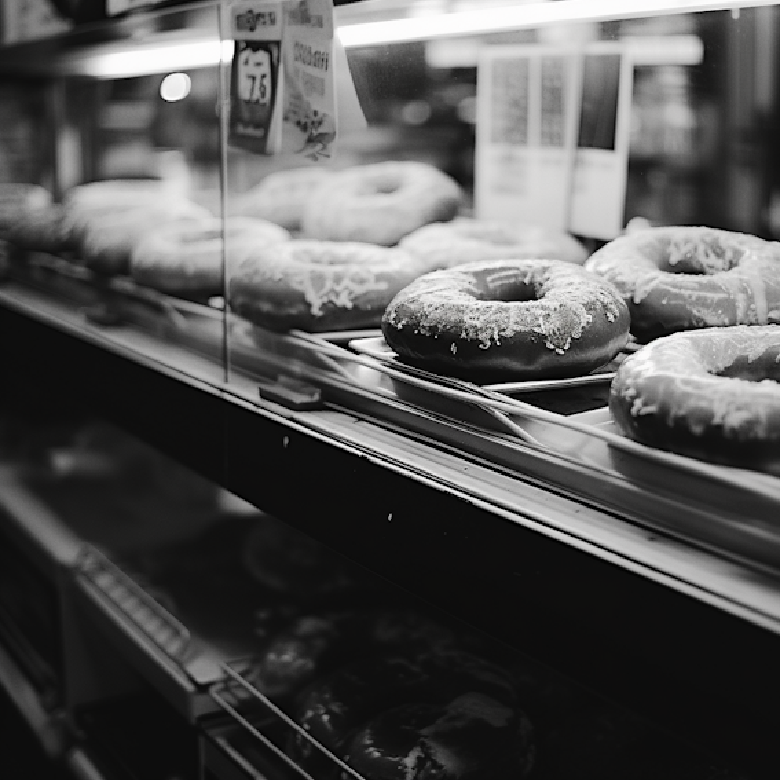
the paper sign seen at (x=555, y=136) physical width: 82 millimeters.
the price sign seen at (x=256, y=76) len: 68 millimeters.
the donut seen at (x=506, y=321) z-depth: 648 millimeters.
true length of the donut seen at (x=506, y=321): 98 millimeters.
